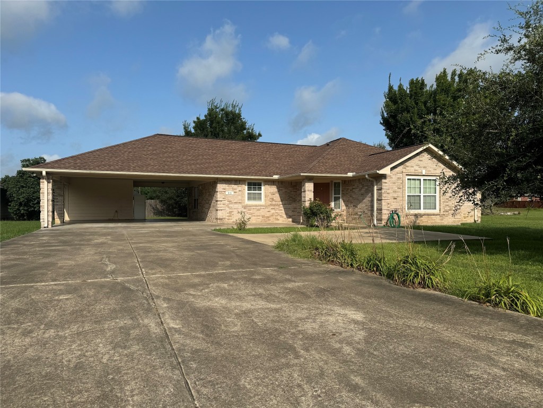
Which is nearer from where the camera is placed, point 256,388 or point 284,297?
point 256,388

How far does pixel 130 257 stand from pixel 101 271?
70.7 inches

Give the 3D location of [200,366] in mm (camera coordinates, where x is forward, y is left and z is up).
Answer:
(3258, 626, -1437)

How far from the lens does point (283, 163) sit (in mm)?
24969

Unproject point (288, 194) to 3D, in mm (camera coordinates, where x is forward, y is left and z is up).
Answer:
(23875, -1083, 636)

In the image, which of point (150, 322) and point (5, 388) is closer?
point (5, 388)

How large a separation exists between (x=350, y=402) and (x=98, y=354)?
2358 mm

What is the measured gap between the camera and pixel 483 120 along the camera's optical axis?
9359 millimetres

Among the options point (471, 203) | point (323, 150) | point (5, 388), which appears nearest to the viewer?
point (5, 388)

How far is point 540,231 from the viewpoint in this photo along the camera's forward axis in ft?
49.4

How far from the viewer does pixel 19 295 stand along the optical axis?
555 cm

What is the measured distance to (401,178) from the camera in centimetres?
1950

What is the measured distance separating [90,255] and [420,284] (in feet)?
26.0

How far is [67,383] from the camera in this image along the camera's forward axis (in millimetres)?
2955

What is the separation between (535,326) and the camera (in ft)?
14.4

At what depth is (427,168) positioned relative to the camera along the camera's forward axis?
20.1 meters

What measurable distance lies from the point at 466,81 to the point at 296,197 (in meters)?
14.2

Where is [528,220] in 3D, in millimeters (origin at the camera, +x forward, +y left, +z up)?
(22594, -15790, -992)

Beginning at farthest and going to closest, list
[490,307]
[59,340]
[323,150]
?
[323,150] → [490,307] → [59,340]

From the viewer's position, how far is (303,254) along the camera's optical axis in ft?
31.4

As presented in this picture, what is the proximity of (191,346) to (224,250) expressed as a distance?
692cm

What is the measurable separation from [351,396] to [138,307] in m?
3.23

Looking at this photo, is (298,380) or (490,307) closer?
(298,380)
